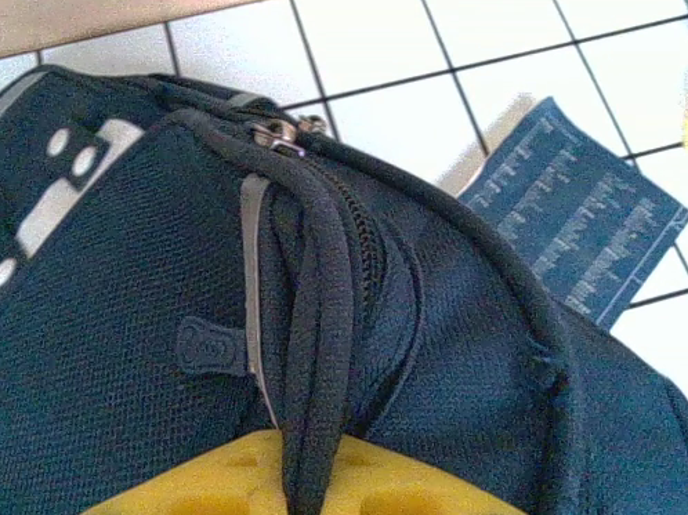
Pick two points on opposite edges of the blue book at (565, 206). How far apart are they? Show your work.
Physical size ≈ 12.7 cm
Edge pixels: (496, 150), (648, 274)
Size in the image = √((648 − 496)² + (274 − 150)²) = 196 px
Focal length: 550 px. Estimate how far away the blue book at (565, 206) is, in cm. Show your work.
Distance from the camera = focal length × physical size / size in the image = 550 × 12.7 / 196 = 35.6 cm
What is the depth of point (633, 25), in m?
0.417
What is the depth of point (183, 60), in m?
0.411
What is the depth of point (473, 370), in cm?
9.9
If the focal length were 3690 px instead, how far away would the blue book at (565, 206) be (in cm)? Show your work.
Distance from the camera = focal length × physical size / size in the image = 3690 × 12.7 / 196 = 239.1 cm
